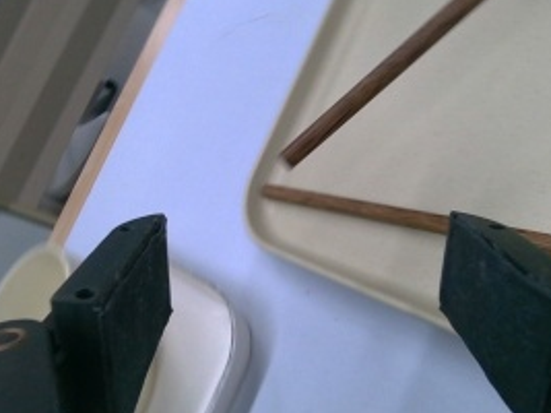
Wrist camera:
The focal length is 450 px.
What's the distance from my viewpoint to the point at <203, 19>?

37.1 centimetres

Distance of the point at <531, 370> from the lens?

7.5 centimetres

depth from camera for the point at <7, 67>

119.4 centimetres

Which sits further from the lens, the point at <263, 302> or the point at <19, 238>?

the point at <19, 238>

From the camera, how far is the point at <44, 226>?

131.5 centimetres

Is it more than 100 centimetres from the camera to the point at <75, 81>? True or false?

true

